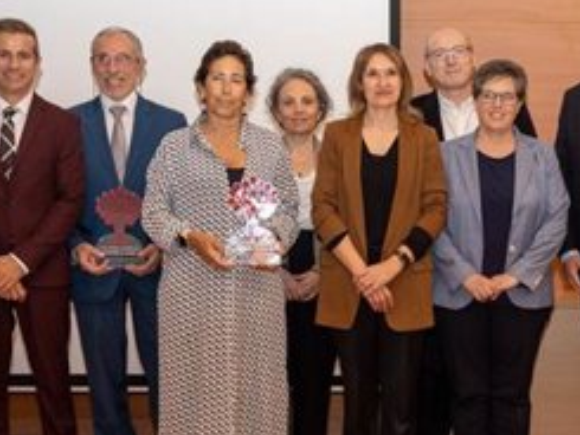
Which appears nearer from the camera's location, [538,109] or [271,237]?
[271,237]

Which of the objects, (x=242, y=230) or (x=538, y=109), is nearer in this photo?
(x=242, y=230)

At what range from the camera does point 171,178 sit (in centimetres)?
444

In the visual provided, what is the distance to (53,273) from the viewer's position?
4.66 metres

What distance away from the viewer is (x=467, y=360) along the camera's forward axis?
14.5 feet

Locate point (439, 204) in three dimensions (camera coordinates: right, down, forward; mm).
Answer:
(520, -46, 4350)

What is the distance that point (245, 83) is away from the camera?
14.6 ft

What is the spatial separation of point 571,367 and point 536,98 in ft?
5.77

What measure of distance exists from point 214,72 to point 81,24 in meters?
2.23

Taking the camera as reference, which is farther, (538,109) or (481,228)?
(538,109)

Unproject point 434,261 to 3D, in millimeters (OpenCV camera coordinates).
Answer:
(516, 157, 4461)

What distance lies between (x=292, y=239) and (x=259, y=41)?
83.6 inches

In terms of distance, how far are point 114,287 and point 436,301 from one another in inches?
48.4

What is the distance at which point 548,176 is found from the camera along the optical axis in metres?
4.36

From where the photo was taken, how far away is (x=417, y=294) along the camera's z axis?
4358mm

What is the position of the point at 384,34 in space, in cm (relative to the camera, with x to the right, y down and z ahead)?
(48, -93, 633)

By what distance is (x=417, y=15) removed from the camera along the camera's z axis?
6.49 metres

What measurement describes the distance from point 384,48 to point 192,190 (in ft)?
2.74

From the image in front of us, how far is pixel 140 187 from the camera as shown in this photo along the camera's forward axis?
4.86 meters

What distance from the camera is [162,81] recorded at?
6449 millimetres

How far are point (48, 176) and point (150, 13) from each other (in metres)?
1.98
